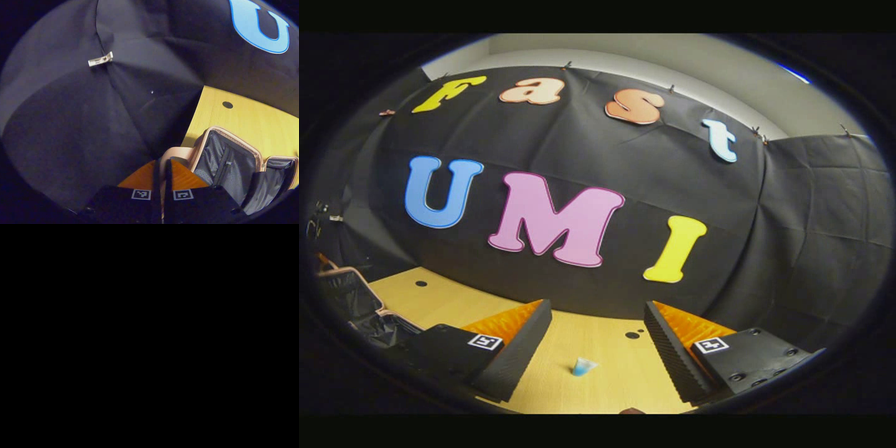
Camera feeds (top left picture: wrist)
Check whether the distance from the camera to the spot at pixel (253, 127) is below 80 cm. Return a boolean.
true

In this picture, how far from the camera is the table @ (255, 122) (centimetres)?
33.9 cm

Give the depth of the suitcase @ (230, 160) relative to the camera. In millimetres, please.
140 mm

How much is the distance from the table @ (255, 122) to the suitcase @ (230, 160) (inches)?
15.4 in

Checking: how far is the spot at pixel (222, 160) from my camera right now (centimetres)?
14.3 cm

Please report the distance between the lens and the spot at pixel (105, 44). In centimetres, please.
31.1 cm

